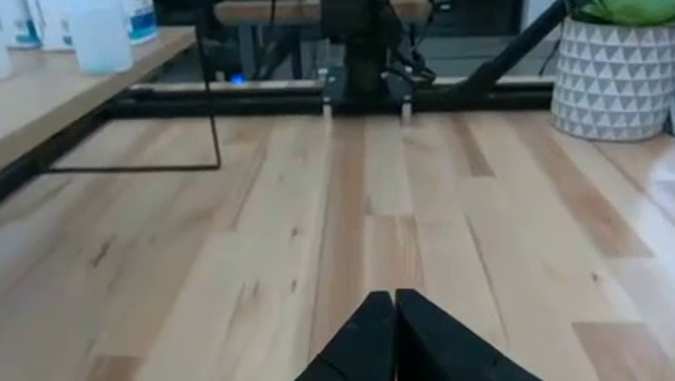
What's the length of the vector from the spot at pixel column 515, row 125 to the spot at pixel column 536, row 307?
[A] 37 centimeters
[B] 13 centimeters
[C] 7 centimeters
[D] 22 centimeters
A

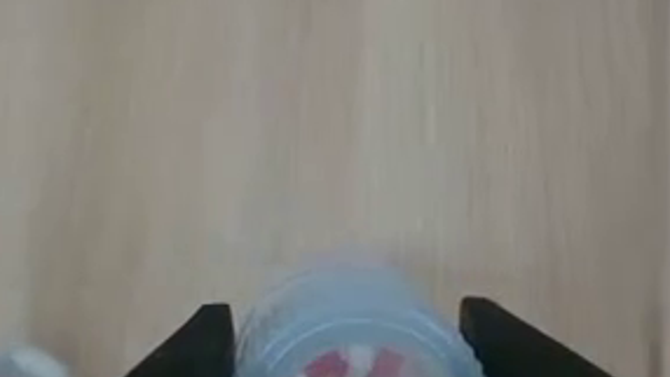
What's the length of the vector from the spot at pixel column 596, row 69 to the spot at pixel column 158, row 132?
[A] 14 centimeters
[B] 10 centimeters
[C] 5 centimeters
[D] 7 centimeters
B

